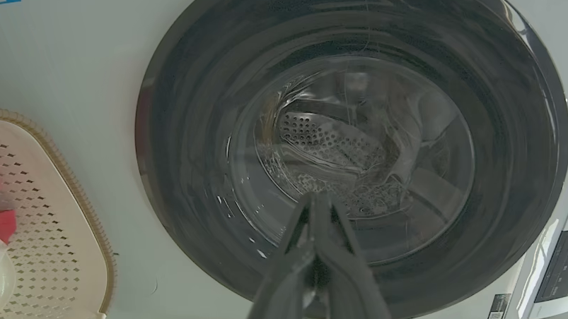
### In this picture, how far from the camera is the surface at (516,148)? No need to be exact. Reply in plain English.
Roughly 13 in.

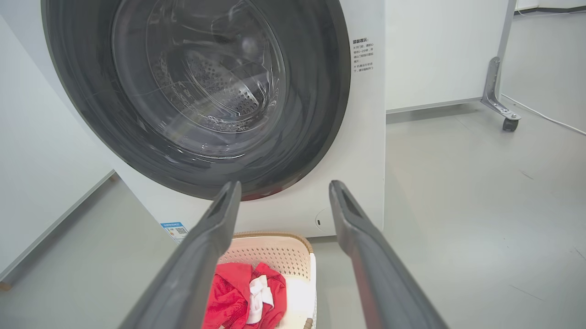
### In this picture, how far from the camera is the surface at (185,88)? No need to be exact. Reply in plain English.
Roughly 16 in.

